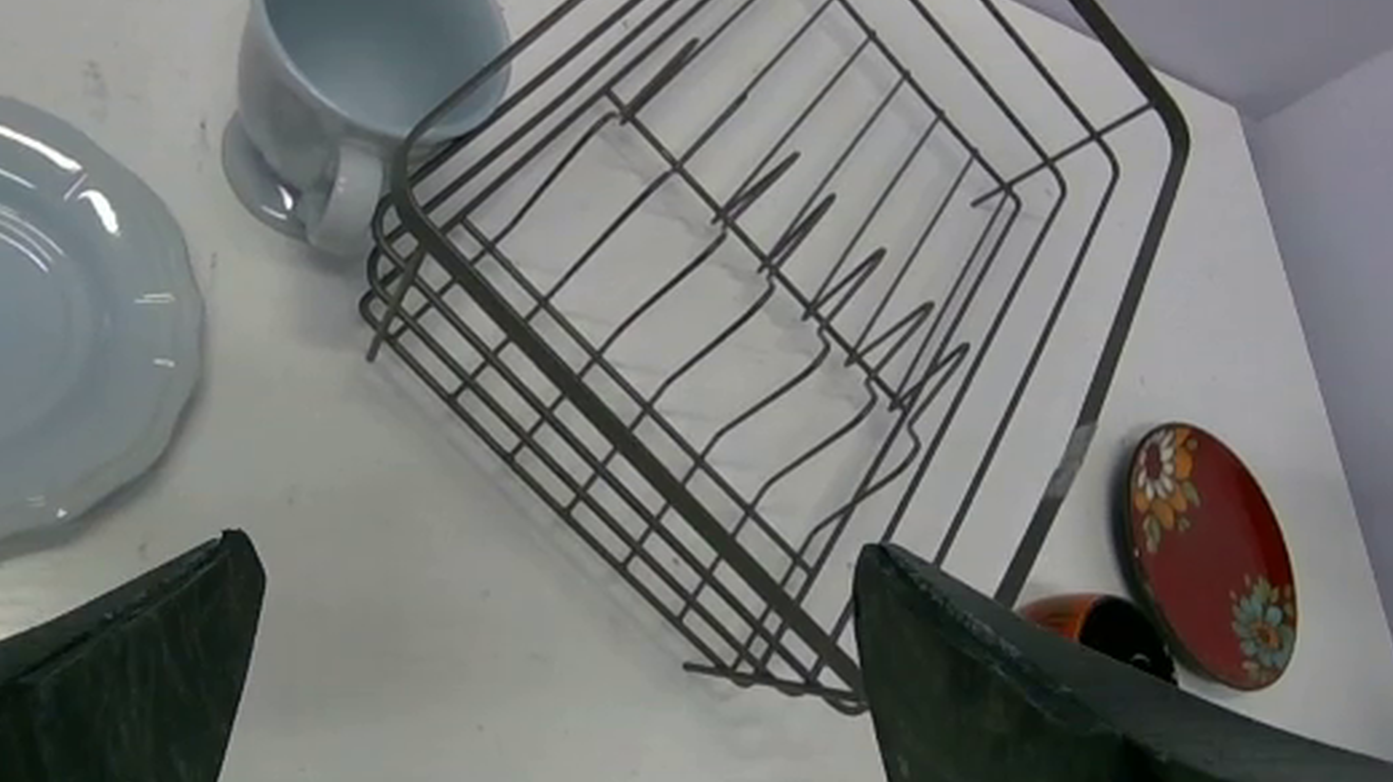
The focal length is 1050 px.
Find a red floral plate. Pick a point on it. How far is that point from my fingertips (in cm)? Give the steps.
Where the fingertips would meet: pixel (552, 560), depth ~ 14.9 cm
Red floral plate: pixel (1201, 536), depth ~ 63.0 cm
Forward = object depth - fingertip depth = 63.0 - 14.9 = 48.1 cm
Right of the fingertips ~ 37.4 cm
Down from the fingertips ~ 4.4 cm
Distance = sqrt(forward**2 + right**2 + down**2) = sqrt(48.1**2 + 37.4**2 + 4.4**2) = 61.1 cm
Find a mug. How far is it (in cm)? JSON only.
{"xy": [373, 20], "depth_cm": 36.7}
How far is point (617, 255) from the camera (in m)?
0.47
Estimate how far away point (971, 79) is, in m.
0.67
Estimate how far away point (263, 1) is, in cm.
31.9
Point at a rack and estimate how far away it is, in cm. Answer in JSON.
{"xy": [743, 282], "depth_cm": 50.4}
